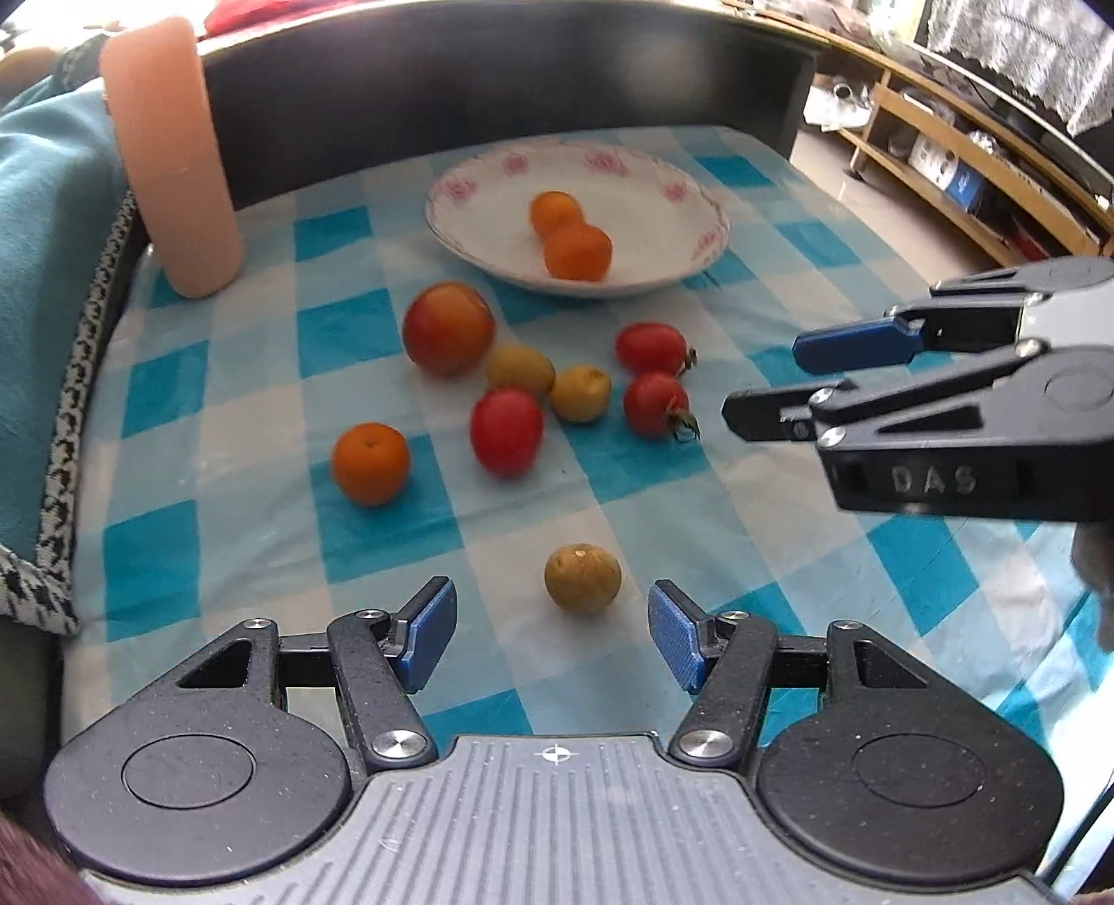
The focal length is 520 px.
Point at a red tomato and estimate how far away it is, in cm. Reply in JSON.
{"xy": [505, 431], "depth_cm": 19.9}
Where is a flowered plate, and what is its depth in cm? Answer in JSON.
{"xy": [663, 221], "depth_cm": 30.7}
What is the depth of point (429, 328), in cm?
21.5
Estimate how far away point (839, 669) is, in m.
0.075
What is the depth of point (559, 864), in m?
0.042
